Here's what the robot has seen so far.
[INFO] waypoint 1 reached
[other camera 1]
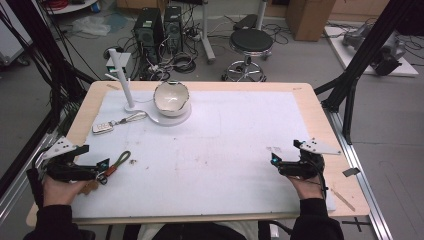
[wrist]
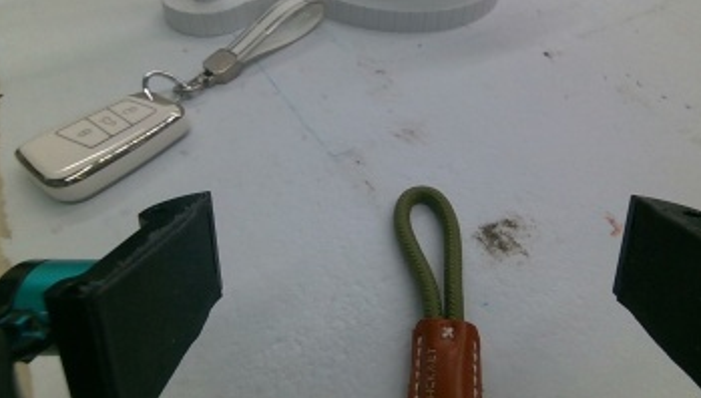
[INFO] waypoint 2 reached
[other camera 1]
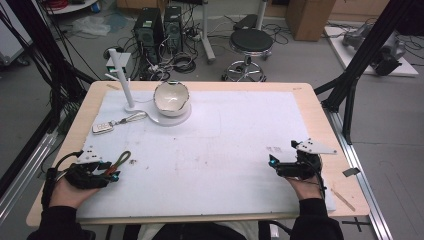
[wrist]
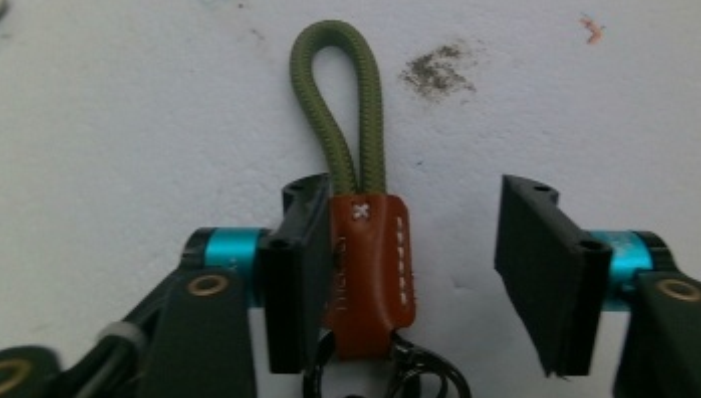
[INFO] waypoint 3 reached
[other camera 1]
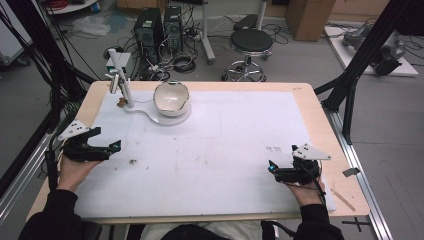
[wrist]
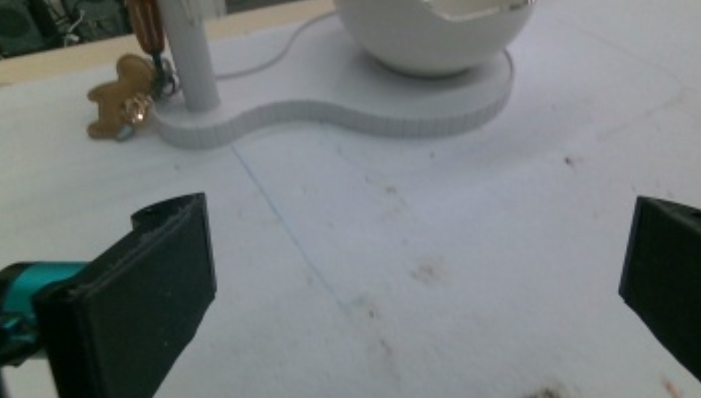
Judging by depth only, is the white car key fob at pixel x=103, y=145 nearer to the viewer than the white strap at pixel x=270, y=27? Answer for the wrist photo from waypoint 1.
Yes
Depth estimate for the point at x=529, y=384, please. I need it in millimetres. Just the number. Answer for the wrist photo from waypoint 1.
151
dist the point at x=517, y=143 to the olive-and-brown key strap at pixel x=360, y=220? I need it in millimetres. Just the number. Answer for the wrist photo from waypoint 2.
55
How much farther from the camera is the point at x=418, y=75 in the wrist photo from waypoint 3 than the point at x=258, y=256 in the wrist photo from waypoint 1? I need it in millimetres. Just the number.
106
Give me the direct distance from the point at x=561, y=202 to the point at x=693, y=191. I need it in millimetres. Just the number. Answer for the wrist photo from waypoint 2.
38
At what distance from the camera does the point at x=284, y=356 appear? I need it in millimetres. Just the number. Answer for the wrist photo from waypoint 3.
176
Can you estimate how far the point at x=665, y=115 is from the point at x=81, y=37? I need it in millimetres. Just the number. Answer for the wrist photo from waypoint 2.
198
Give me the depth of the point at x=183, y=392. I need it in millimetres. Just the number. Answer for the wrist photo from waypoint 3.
166
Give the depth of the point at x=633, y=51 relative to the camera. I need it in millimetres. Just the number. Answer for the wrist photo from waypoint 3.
362
